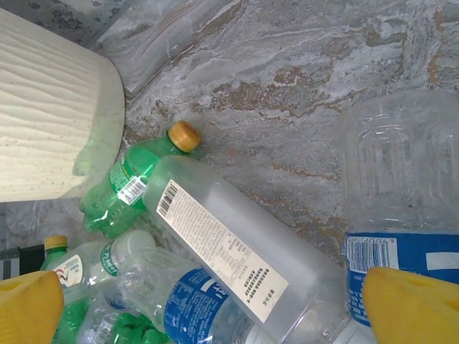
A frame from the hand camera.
The green bottle seen at <110, 207> should sit in the middle of the final image. Trimming is not allowed, only adding canvas: which side, right or left? -> left
If this image loads line by line from the bottom up, which of the white-labelled bottle seen at <88, 268> or the green bottle seen at <110, 207> appears on screen first? -> the white-labelled bottle
Which has less clearance from the photo's top edge, the white-labelled bottle seen at <88, 268> or the green bottle seen at <110, 207>? -> the green bottle
